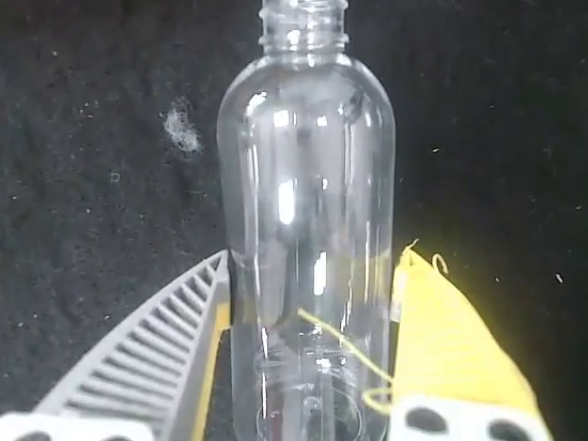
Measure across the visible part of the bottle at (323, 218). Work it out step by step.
True size ≈ 4.1 cm
Opposite edges: (226, 218), (391, 218)
Apparent size = 391 − 226 = 165 px
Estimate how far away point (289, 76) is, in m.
0.109
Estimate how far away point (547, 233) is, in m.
0.147
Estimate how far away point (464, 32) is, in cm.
14.3
